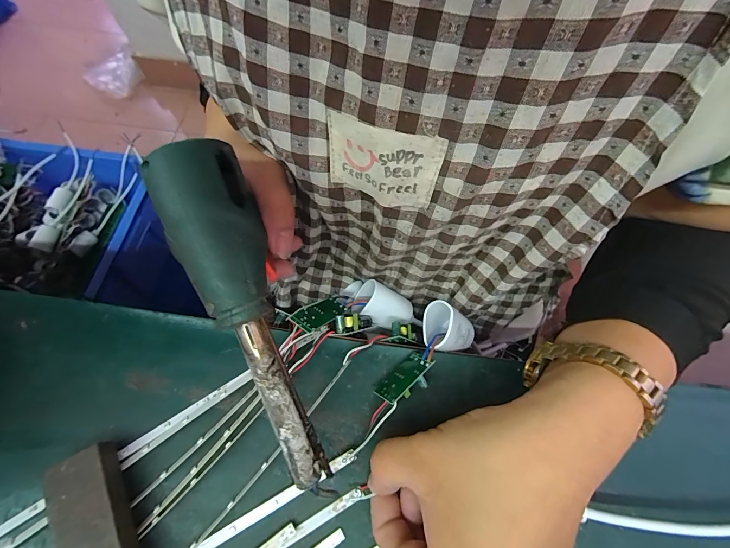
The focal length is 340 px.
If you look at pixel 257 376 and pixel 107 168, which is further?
pixel 107 168

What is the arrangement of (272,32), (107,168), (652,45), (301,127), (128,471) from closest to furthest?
1. (652,45)
2. (272,32)
3. (301,127)
4. (128,471)
5. (107,168)

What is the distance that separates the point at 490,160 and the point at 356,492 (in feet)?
0.622

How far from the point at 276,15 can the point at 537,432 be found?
201 millimetres

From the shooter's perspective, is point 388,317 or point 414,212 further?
point 388,317

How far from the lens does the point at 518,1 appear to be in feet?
0.357

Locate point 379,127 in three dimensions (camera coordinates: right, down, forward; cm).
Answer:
(0.7, -6.5, 15.0)

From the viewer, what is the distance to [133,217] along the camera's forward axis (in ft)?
2.073

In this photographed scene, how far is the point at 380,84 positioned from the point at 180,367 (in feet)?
0.668

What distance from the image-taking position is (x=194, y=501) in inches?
7.48

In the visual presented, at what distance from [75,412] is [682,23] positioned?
1.124ft

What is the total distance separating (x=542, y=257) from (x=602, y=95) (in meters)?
0.094

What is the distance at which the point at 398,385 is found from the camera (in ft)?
0.659

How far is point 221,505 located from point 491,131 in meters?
0.237

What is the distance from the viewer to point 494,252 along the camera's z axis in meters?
0.224

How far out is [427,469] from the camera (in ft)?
0.488

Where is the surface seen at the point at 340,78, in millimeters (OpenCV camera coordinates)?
(-11, -86, 148)

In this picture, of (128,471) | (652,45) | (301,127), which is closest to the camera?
(652,45)

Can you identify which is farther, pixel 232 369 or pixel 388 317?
pixel 388 317

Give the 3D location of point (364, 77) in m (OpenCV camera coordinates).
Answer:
(0.000, -0.082, 0.140)

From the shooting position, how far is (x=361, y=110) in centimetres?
15.0

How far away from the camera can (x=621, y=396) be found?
0.482 ft

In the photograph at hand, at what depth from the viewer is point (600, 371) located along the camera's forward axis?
15.4cm
